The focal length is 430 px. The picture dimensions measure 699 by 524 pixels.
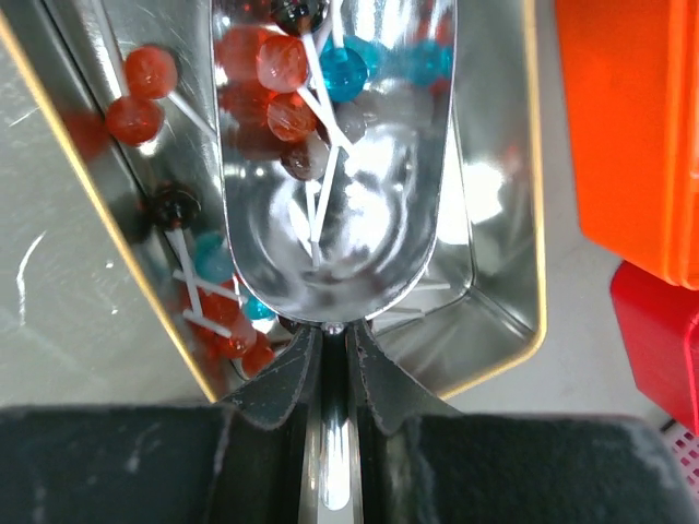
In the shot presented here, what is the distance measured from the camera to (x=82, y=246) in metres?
0.157

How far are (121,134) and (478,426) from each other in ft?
0.468

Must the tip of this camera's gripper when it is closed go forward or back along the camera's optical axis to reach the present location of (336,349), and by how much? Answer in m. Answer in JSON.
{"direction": "back", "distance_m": 0.039}

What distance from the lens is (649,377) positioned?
1.082 ft

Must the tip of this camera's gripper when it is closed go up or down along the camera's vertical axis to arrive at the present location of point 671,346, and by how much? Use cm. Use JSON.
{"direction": "down", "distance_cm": 3.0}

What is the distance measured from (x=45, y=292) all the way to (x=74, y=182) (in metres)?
0.046

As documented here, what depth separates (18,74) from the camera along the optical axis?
0.127 metres

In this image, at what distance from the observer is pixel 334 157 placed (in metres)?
0.123

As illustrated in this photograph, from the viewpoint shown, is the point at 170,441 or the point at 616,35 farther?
the point at 616,35

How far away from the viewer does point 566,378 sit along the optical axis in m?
0.322

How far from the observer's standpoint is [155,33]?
132 mm

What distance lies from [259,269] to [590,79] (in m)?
0.160

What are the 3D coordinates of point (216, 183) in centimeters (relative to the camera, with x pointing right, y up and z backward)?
(-5.0, 3.1, -16.2)

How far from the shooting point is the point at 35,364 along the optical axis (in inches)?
6.77

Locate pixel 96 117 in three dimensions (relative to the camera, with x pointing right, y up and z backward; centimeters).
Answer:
(-8.2, 4.8, -13.7)

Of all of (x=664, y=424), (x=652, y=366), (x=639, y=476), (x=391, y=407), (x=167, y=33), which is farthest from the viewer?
(x=664, y=424)

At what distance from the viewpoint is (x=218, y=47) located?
0.116 meters

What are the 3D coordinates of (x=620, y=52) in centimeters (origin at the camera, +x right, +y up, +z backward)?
(10.2, 8.0, -15.9)

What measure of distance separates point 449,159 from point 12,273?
7.01 inches

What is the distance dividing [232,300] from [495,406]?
0.221 metres

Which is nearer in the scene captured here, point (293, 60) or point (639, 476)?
point (639, 476)

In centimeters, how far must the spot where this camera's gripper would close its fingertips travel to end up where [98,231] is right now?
9.5

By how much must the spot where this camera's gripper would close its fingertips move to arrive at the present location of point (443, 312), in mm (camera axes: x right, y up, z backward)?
(55, -6, -84)

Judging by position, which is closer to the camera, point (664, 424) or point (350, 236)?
point (350, 236)

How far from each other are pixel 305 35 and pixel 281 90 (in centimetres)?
1.5

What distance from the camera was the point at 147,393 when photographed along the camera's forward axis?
7.79 inches

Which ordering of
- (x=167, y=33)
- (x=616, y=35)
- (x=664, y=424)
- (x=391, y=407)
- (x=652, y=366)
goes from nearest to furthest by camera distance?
(x=391, y=407), (x=167, y=33), (x=616, y=35), (x=652, y=366), (x=664, y=424)
